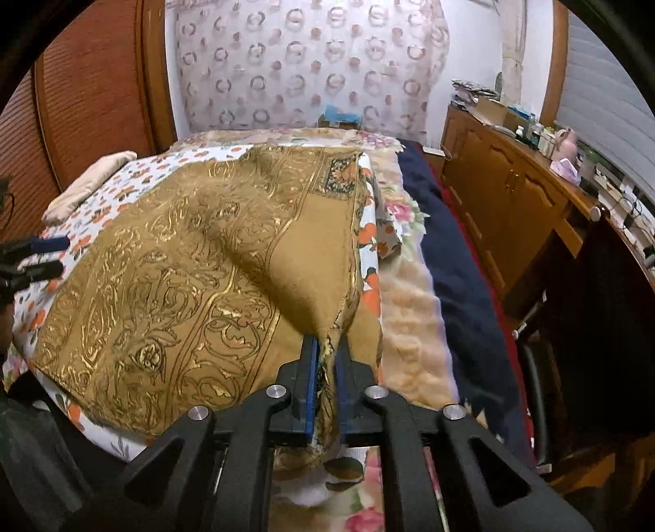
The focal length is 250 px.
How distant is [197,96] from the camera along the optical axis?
1587 millimetres

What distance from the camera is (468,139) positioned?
132.6 cm

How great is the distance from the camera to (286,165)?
273 millimetres

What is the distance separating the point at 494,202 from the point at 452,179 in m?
0.628

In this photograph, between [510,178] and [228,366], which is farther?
[510,178]

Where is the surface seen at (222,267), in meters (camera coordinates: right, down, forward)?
(-0.079, -0.009, 0.185)

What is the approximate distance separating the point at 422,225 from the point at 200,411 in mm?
743

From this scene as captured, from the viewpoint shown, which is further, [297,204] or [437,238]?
[437,238]

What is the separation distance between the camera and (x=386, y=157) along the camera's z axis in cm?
105.1

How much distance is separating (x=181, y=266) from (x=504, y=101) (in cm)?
206.9

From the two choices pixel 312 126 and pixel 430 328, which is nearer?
pixel 430 328

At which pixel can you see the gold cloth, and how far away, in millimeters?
(171, 278), 169 millimeters

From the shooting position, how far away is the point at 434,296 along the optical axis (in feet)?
1.697

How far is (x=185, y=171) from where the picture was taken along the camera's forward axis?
0.331 meters

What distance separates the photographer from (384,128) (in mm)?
1761

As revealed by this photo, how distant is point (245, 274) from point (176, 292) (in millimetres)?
54

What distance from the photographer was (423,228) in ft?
2.276

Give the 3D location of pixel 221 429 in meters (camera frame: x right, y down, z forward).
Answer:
(-0.030, 0.044, 0.060)
